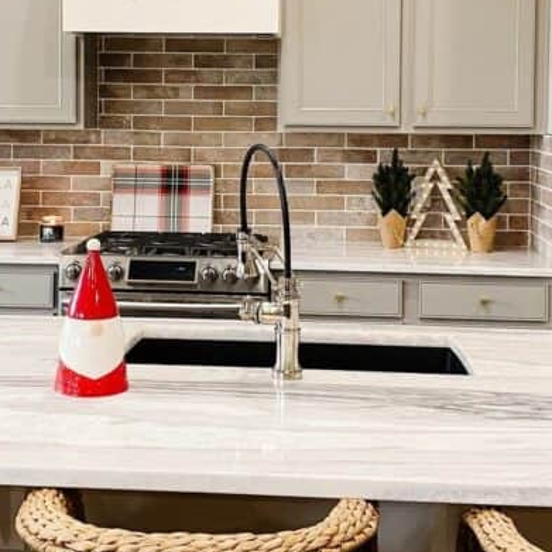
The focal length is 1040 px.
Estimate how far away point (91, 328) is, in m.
1.97
